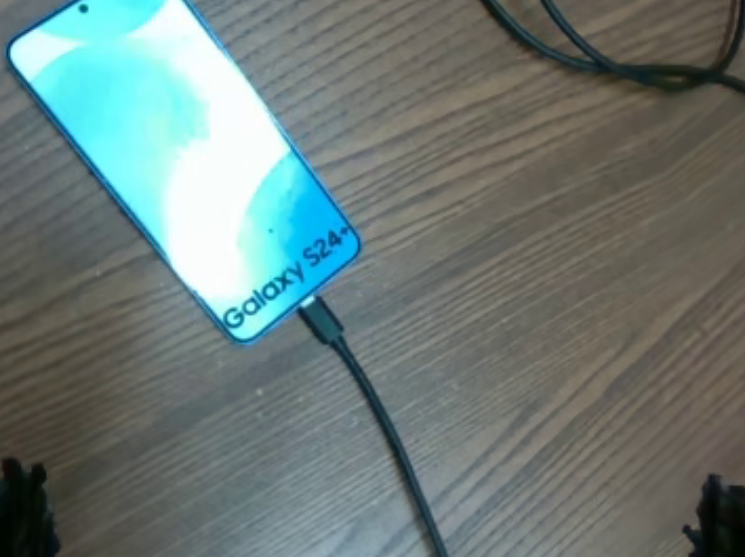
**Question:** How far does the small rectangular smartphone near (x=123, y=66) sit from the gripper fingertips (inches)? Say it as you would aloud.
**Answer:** ten inches

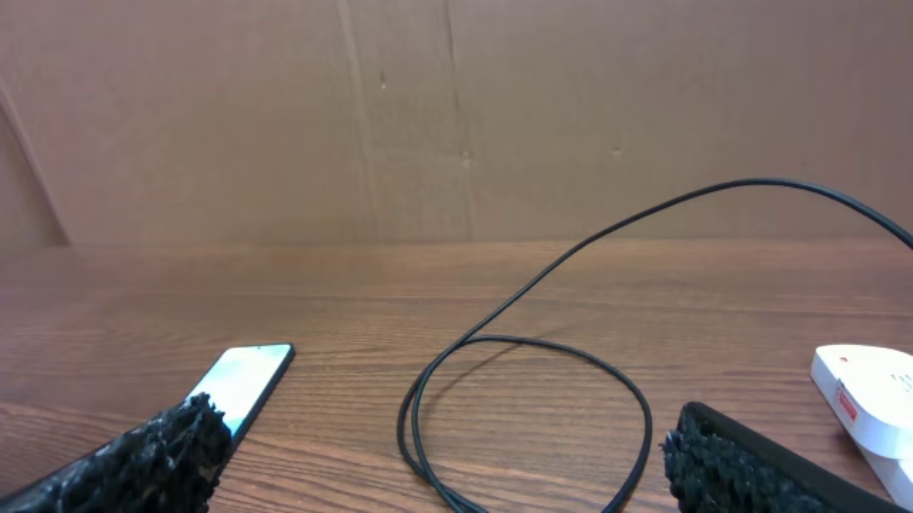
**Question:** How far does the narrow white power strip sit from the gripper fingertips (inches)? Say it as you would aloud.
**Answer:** fourteen inches

